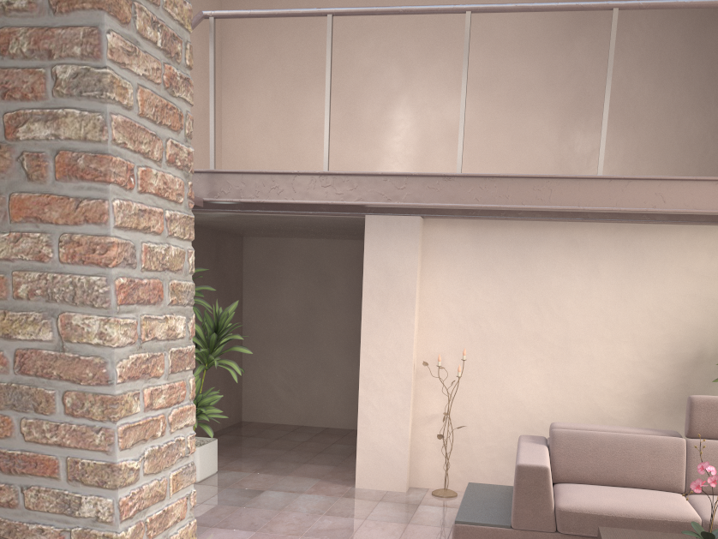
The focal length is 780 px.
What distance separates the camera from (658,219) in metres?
5.57

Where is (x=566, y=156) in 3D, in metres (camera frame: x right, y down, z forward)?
(1.90, -1.00, 7.52)

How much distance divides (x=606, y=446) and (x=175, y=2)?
3646 millimetres

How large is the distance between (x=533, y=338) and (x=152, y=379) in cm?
431

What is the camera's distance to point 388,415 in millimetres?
5752

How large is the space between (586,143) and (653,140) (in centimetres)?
58

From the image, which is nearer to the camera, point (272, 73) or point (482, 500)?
point (482, 500)

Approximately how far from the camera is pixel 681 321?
5.51 metres

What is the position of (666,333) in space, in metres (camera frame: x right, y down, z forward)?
(2.18, 0.45, 5.52)

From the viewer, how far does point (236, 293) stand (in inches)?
338

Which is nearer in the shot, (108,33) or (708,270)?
(108,33)

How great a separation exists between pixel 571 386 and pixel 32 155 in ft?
15.3

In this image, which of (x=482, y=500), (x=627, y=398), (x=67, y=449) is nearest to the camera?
(x=67, y=449)

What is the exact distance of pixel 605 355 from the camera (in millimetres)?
5610

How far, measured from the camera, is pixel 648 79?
739cm

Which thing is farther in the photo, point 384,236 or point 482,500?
point 384,236

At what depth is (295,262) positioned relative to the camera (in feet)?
28.4

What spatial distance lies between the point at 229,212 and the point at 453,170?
8.07 ft

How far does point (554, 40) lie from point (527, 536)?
4965 mm

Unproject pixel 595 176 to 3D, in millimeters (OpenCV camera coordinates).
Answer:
(1440, -544, 4974)

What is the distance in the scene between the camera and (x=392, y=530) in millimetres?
4708

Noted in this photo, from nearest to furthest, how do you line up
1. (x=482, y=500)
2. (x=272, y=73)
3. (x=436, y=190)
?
(x=482, y=500) → (x=436, y=190) → (x=272, y=73)

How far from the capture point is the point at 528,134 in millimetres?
7598
